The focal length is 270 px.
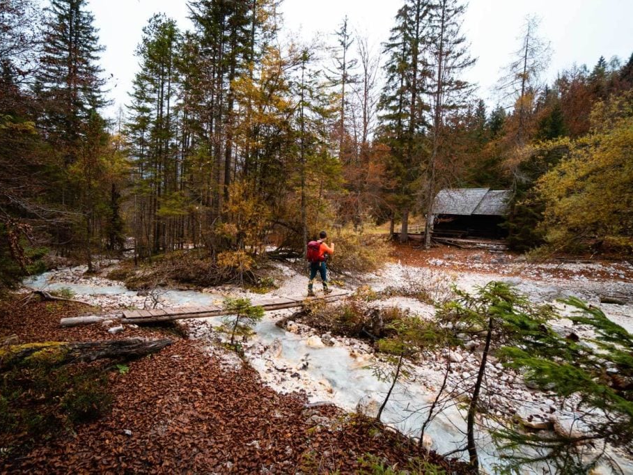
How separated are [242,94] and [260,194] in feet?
13.9

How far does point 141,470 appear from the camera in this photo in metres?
2.68

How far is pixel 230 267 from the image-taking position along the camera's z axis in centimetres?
1161

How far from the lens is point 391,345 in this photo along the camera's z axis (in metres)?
3.32

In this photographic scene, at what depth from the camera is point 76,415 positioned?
3075 mm

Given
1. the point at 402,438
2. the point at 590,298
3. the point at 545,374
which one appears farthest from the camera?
the point at 590,298

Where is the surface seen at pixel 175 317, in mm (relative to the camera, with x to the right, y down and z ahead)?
(-3525, 1982, 6602)

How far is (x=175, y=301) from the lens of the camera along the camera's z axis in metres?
9.23

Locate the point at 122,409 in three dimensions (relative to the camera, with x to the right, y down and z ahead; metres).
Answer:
(-2.54, 2.24, 3.42)

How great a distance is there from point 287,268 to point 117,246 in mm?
16824

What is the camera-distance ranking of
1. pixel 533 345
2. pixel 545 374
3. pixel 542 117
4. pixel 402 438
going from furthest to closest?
pixel 542 117
pixel 402 438
pixel 533 345
pixel 545 374

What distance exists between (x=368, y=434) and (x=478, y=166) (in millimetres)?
35569

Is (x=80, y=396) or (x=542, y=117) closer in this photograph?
(x=80, y=396)

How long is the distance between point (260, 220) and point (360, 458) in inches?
379

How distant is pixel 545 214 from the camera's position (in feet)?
47.0

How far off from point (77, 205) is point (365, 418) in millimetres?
21184

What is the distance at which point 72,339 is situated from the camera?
496 centimetres

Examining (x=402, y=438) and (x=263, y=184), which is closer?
(x=402, y=438)

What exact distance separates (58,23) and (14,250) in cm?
584

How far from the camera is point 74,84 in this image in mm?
5603

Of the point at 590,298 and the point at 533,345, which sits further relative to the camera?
the point at 590,298

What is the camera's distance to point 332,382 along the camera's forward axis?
16.7 ft

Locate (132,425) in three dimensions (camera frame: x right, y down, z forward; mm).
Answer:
(-2256, 2289, 3209)
